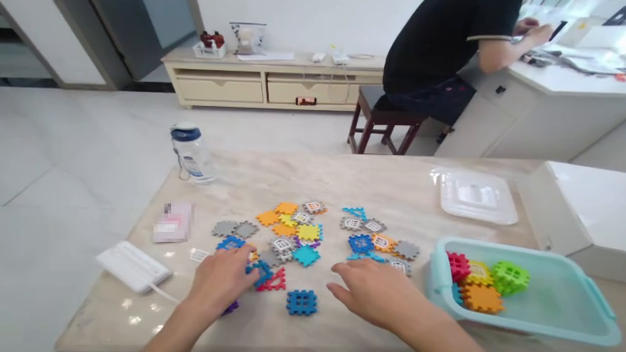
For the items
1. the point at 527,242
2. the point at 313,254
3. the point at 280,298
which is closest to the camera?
the point at 280,298

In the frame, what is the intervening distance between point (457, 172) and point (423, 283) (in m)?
0.505

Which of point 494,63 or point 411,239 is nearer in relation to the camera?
point 411,239

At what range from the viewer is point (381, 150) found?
1774mm

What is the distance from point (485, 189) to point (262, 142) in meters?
1.359

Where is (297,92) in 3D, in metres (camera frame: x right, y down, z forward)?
(-0.111, -0.754, 1.874)

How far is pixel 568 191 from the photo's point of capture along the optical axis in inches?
24.88

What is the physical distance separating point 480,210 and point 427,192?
5.71 inches

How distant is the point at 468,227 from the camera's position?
2.203ft

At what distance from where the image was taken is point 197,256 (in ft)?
1.791

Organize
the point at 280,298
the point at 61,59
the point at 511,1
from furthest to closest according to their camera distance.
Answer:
the point at 61,59 → the point at 511,1 → the point at 280,298

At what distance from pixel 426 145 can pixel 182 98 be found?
5.767 ft

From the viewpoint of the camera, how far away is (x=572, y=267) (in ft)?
1.525

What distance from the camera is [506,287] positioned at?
1.594 ft

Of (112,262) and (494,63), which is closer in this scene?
(112,262)

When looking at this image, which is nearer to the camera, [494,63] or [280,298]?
[280,298]

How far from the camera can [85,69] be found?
1.993m

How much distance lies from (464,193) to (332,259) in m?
0.479

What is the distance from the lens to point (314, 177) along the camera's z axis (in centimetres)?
78.6

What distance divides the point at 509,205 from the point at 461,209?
0.476 ft

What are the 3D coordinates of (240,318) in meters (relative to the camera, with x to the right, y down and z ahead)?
(-0.132, 0.347, 0.453)

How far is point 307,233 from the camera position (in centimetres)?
61.0

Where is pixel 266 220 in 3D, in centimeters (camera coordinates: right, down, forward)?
(-11.5, 14.7, 64.0)
